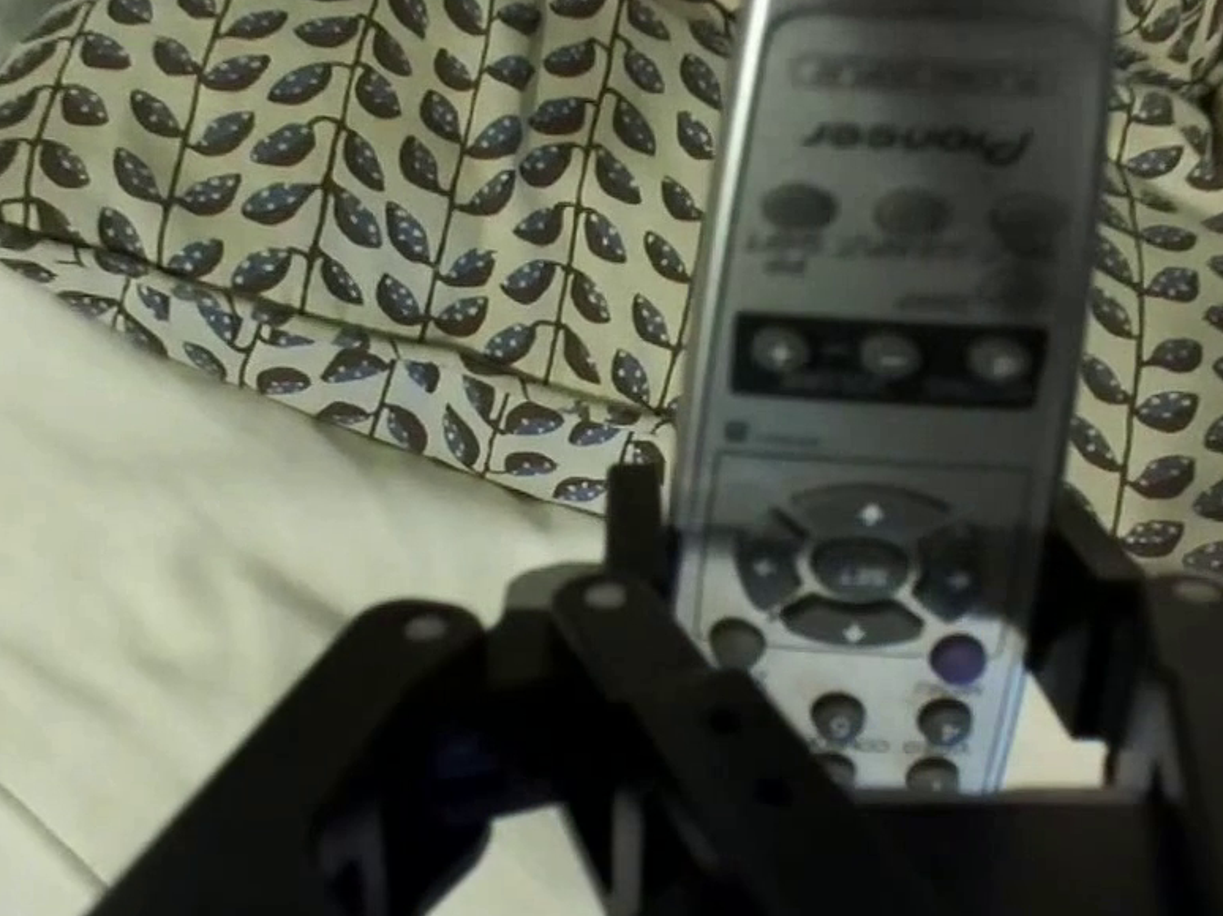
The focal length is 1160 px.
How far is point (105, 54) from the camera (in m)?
0.360
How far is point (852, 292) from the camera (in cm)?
13.1
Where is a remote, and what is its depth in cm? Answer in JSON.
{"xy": [907, 180], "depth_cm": 12.6}
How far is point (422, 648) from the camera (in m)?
0.114
